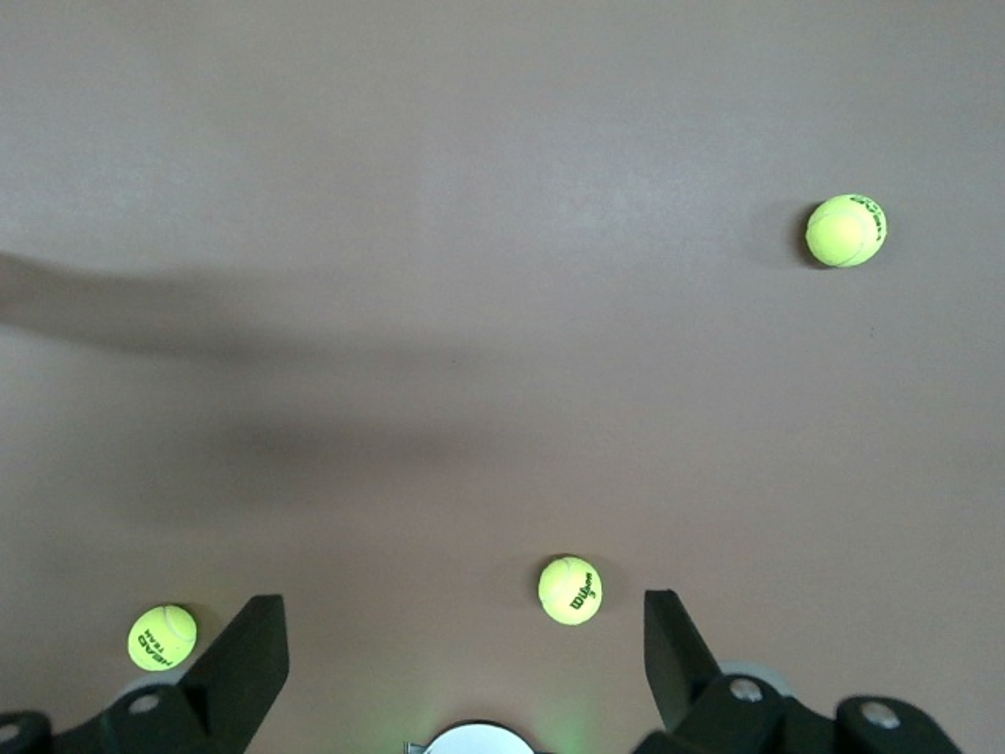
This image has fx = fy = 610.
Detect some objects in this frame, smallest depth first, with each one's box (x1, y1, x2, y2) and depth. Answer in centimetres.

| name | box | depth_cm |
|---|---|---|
| yellow tennis ball | [806, 195, 887, 267] | 55.0 |
| yellow tennis ball | [539, 556, 603, 625] | 62.7 |
| yellow tennis ball | [129, 605, 198, 671] | 65.5 |

